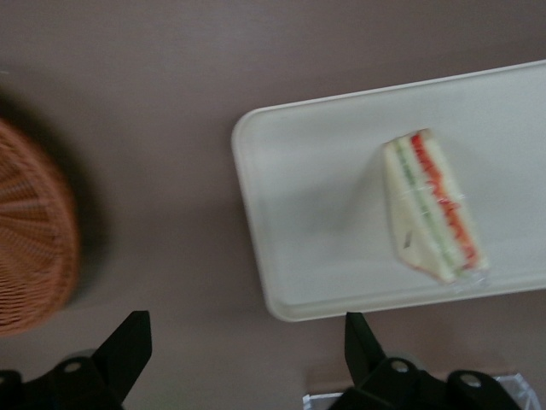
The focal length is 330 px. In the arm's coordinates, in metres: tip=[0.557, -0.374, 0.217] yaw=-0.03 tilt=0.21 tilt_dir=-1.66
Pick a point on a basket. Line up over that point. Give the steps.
Basket: pixel (30, 231)
Spot straight below the gripper: (264, 185)
Error right in the picture ~ -0.265 m
Error up in the picture ~ -0.047 m
Picture right, in the arm's axes = (cos(yaw), sin(yaw)) = (cos(-0.03), sin(-0.03)) = (1.000, -0.030)
Picture up, in the arm's axes = (-sin(yaw), cos(yaw)) = (0.030, 1.000)
Move = error right * picture right + error up * picture up = -0.265 * (1.000, -0.030) + (-0.047) * (0.030, 1.000) = (-0.266, -0.039) m
New position = tip + move = (0.557, -0.374) + (-0.266, -0.039) = (0.291, -0.413) m
Distance to move = sqrt((-0.266)**2 + (-0.039)**2) = 0.269 m
Lined up already (within 0.02 m)? 0.269 >= 0.02, so no
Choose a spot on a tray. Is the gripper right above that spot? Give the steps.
Tray: pixel (316, 196)
Spot straight below the gripper: (264, 185)
Error right in the picture ~ 0.056 m
Error up in the picture ~ -0.013 m
Picture right, in the arm's axes = (cos(yaw), sin(yaw)) = (cos(-0.03), sin(-0.03)) = (1.000, -0.030)
Picture up, in the arm's axes = (-sin(yaw), cos(yaw)) = (0.030, 1.000)
Move = error right * picture right + error up * picture up = 0.056 * (1.000, -0.030) + (-0.013) * (0.030, 1.000) = (0.056, -0.015) m
New position = tip + move = (0.557, -0.374) + (0.056, -0.015) = (0.613, -0.389) m
Distance to move = sqrt(0.056**2 + (-0.015)**2) = 0.058 m
Lined up (within 0.02 m)? 0.058 >= 0.02, so no
